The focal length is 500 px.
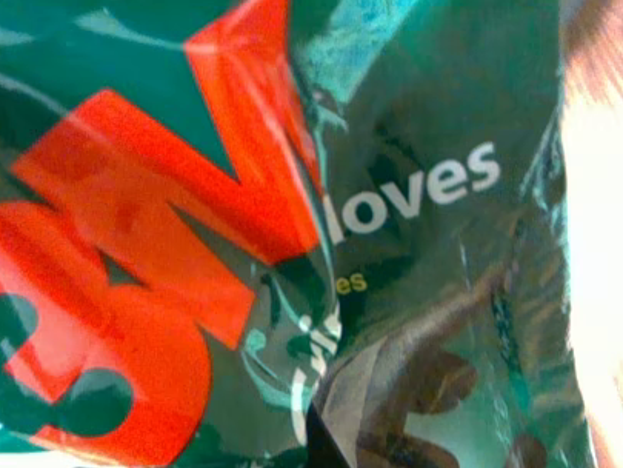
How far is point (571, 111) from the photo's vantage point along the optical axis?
37.1 centimetres

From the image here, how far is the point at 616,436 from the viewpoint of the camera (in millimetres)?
303

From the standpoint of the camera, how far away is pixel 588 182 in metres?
0.346

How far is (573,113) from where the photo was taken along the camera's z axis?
36.9 centimetres

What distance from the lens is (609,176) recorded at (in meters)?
0.328

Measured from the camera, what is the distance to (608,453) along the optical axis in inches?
12.09

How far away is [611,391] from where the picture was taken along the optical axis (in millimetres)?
310
